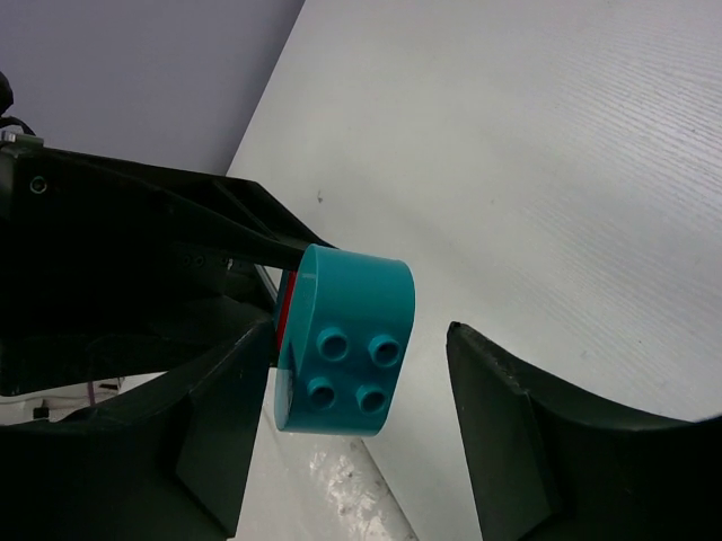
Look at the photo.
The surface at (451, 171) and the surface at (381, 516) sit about 0.327 m from each other.
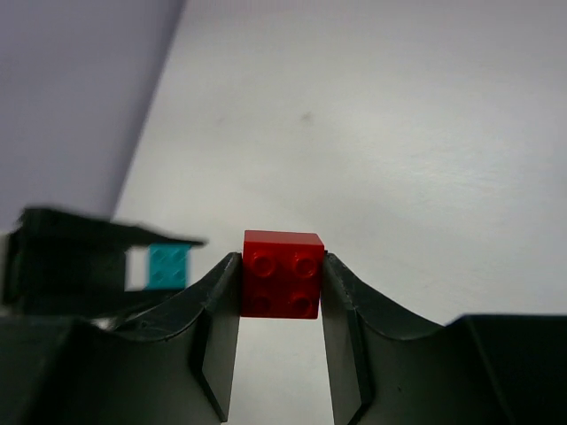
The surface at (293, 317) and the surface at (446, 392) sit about 0.101 m from each other.
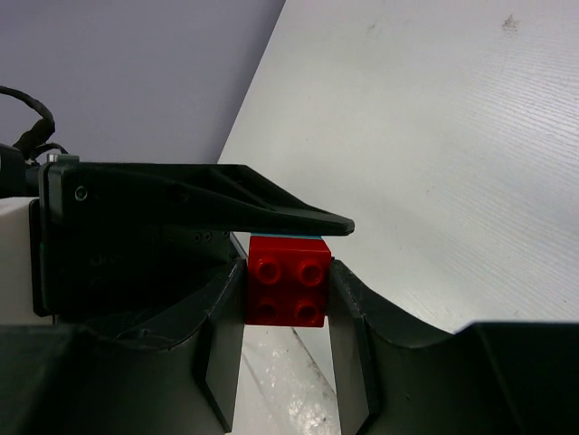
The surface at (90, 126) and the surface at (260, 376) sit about 0.562 m from each other.
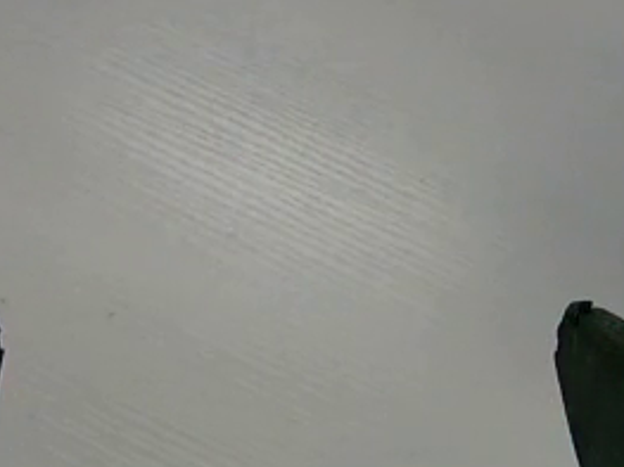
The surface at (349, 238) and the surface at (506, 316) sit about 0.070 m from each other.
